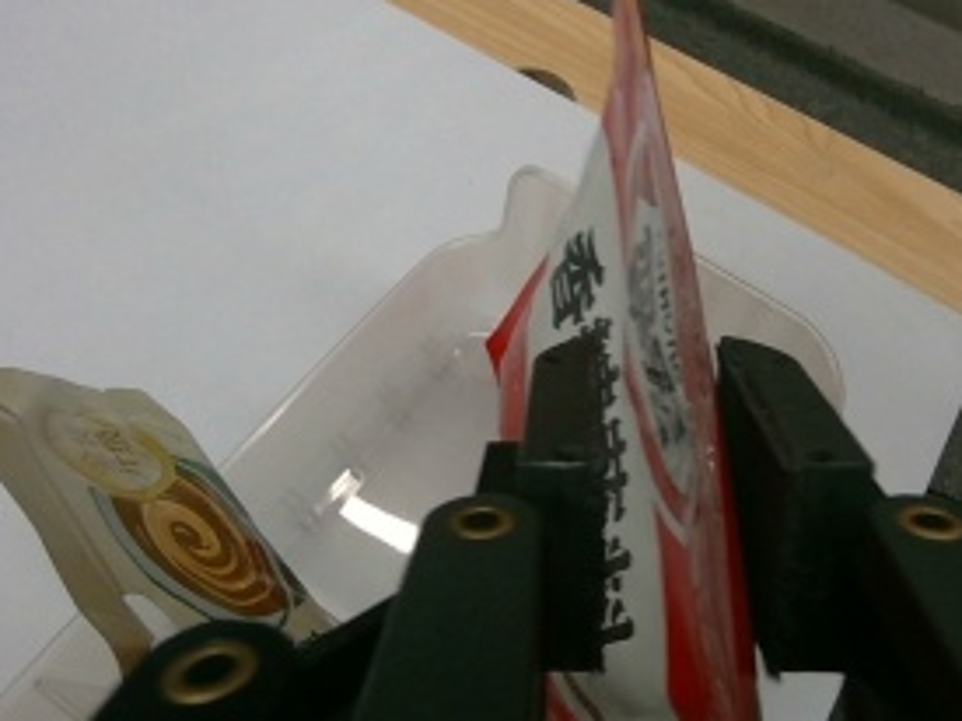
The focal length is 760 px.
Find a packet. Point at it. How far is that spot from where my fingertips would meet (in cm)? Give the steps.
Where the fingertips would meet: at (653, 396), depth ~ 11.2 cm
Packet: at (148, 537), depth ~ 13.8 cm
Ahead = object depth - fingertip depth = 13.8 - 11.2 = 2.6 cm
Right of the fingertips ~ -9.0 cm
Down from the fingertips ~ 2.7 cm
Total distance = sqrt(ahead**2 + right**2 + down**2) = sqrt(2.6**2 + (-9.0)**2 + 2.7**2) = 9.7 cm
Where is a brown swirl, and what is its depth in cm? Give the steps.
Position in the image: (204, 551)
Edge pixels: (176, 577), (235, 518)
Size in pixels = sqrt((235 - 176)**2 + (577 - 518)**2) = 83 px
Real size ~ 1.7 cm
Depth = focal length * real size / size in pixels = 760 * 1.7 / 83 = 15.6 cm
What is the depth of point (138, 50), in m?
0.371
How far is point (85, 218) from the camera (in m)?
0.322
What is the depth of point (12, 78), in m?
0.355
